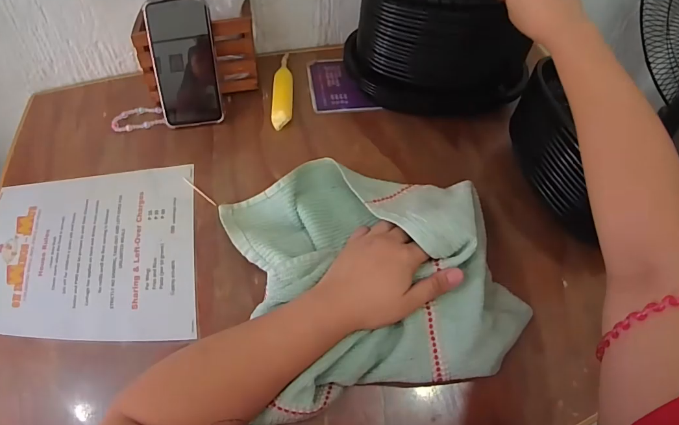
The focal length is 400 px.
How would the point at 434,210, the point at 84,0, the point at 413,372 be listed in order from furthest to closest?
the point at 84,0
the point at 434,210
the point at 413,372

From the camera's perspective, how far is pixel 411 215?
0.352m

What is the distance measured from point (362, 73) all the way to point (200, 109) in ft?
0.690

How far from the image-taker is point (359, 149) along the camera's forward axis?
1.551 ft

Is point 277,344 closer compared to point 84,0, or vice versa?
point 277,344

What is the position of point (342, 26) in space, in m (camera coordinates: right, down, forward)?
(0.010, -0.279, 0.555)

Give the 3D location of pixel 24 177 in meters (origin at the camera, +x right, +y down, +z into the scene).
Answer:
(-0.424, -0.031, 0.415)

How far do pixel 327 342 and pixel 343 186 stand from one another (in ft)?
0.620

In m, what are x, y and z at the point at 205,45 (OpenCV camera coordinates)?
(-0.153, -0.191, 0.412)

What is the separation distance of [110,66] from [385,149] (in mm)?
432

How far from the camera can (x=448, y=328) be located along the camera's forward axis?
0.323 meters

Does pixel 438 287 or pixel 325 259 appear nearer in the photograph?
pixel 438 287

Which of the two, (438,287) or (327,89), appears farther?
(327,89)

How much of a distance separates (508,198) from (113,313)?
1.485 feet

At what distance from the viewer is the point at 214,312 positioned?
367 millimetres

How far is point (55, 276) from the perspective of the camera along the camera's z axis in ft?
1.177

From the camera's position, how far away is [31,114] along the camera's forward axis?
0.472 metres

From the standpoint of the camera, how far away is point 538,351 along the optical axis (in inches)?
14.11

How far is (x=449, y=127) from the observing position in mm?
509

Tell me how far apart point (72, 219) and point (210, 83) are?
238mm

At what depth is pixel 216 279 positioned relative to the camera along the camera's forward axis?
383 millimetres

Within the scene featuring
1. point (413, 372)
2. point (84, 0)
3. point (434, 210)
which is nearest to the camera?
point (413, 372)

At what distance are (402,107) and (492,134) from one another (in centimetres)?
13.1
